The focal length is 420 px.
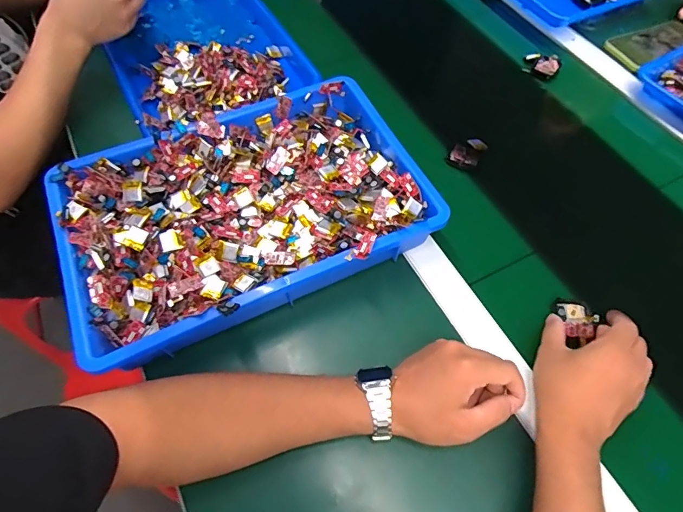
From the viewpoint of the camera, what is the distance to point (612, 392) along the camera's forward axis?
348 mm

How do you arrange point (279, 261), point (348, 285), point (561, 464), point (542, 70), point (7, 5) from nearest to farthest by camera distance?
1. point (561, 464)
2. point (279, 261)
3. point (348, 285)
4. point (542, 70)
5. point (7, 5)

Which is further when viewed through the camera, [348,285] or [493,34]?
[493,34]

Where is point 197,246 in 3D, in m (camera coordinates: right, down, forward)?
(-0.142, -0.009, 0.418)

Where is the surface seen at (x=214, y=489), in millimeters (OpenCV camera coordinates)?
(-106, 195, 354)

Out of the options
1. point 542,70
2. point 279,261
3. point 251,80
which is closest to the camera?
point 279,261

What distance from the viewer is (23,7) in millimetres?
726

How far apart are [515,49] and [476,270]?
41.4cm

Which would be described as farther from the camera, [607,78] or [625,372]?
[607,78]

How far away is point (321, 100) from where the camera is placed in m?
0.53

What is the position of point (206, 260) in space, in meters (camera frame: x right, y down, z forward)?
(-0.130, 0.004, 0.407)

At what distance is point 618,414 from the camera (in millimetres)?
354

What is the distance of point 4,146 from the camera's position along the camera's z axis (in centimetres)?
50.1

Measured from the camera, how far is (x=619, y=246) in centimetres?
115.6

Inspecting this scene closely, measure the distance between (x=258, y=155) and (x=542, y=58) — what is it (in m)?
0.46

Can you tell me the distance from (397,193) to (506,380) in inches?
8.50

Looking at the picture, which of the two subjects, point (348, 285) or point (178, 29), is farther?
point (178, 29)

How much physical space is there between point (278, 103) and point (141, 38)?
0.30 m

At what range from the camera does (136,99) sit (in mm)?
577

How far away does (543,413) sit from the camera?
1.185 feet

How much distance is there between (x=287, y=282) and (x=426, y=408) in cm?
16.3

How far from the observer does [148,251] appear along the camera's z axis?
41.2 centimetres

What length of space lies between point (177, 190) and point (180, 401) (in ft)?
0.77
